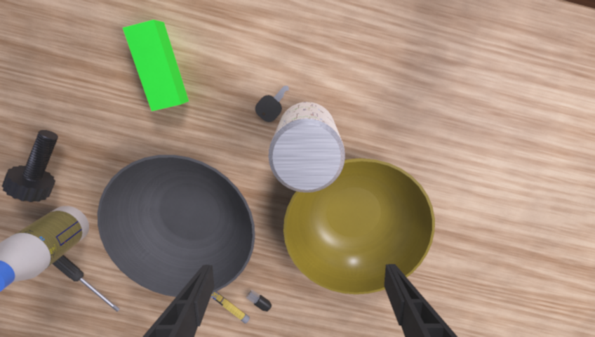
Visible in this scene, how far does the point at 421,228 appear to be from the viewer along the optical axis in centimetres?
41.3

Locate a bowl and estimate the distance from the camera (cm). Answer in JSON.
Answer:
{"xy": [360, 227], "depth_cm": 44.9}

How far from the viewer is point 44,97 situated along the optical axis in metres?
0.41

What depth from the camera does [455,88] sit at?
398 millimetres

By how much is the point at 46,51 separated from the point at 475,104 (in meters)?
0.49

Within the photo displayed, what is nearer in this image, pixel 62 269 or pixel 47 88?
pixel 47 88

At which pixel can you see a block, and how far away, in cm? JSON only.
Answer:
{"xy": [156, 64], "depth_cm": 37.2}

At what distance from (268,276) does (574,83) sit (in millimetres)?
432

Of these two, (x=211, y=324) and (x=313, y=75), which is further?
(x=211, y=324)

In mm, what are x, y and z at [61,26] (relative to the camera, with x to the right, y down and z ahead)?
(-260, -157, 389)

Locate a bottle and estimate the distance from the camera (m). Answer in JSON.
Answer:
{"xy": [41, 244], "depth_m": 0.385}

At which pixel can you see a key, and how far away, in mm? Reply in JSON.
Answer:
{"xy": [270, 105], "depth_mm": 406}

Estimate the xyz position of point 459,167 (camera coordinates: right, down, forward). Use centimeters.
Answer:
(19.5, -0.1, 42.6)

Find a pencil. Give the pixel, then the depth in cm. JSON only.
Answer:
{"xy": [230, 307], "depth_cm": 48.5}

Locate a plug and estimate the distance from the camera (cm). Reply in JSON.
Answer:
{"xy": [259, 300], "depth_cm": 47.7}

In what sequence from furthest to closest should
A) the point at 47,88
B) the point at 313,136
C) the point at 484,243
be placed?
the point at 484,243, the point at 47,88, the point at 313,136

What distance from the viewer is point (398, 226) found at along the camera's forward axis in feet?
1.44

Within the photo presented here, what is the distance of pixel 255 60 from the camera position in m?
0.40

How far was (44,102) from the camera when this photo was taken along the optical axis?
416 mm

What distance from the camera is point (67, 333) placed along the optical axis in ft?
1.70

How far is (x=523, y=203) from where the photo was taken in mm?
438

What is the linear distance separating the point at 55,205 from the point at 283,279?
31.3cm

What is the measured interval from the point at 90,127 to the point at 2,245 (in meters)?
0.15
